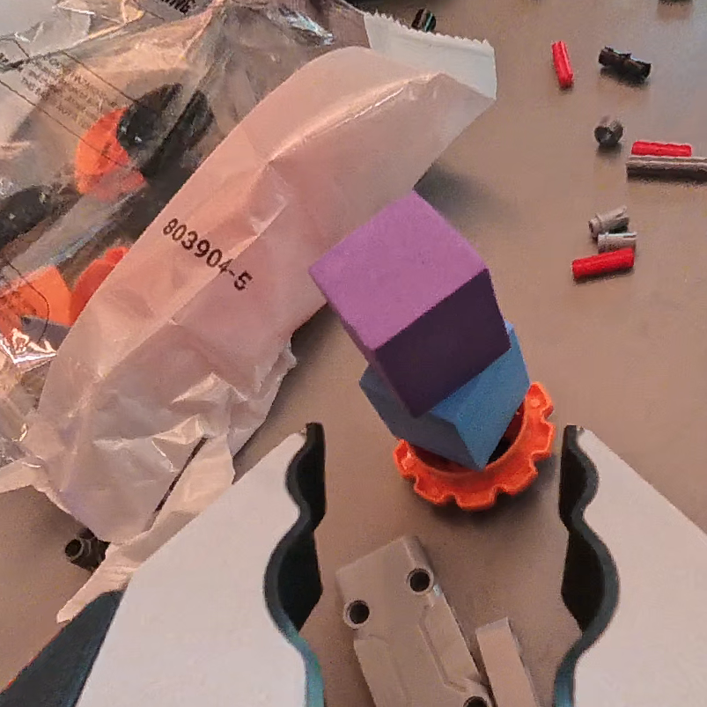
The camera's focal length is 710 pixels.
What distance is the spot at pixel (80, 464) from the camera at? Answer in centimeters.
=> 19.0 centimeters.
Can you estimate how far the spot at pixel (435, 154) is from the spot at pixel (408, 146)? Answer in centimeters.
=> 1.1 centimeters.
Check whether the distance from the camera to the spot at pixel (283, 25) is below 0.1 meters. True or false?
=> False.
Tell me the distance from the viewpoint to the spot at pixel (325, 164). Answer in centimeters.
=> 20.3 centimeters.
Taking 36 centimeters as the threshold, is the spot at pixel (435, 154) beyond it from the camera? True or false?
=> False.
